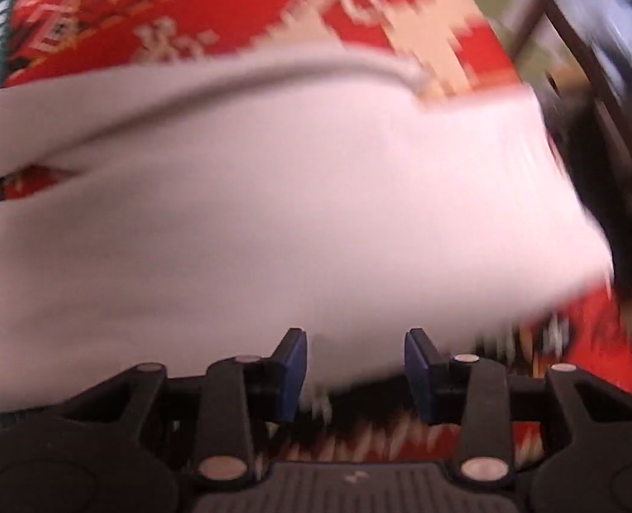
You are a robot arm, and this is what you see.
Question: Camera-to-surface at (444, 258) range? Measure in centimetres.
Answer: 20.4

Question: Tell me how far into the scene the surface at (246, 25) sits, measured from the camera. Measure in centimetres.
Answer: 24.2

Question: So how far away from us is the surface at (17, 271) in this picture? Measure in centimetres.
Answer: 22.1

